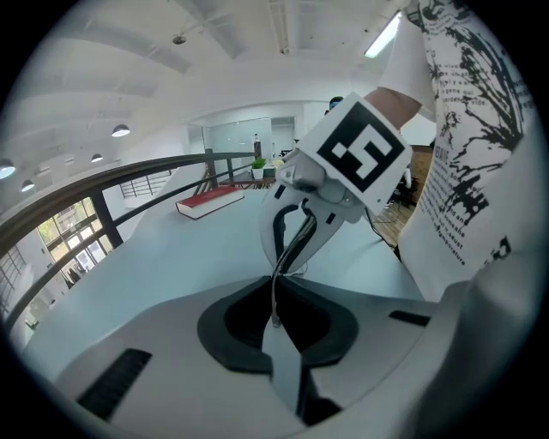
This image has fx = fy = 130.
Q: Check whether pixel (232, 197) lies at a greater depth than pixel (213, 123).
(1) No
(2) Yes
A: (1)
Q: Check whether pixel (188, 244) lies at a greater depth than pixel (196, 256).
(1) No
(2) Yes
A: (2)
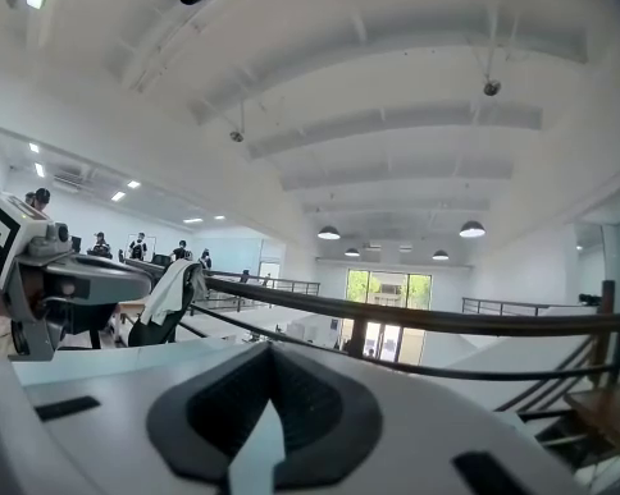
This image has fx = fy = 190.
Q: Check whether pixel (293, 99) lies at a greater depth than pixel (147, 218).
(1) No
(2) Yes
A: (1)
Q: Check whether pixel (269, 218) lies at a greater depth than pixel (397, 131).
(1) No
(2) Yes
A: (2)
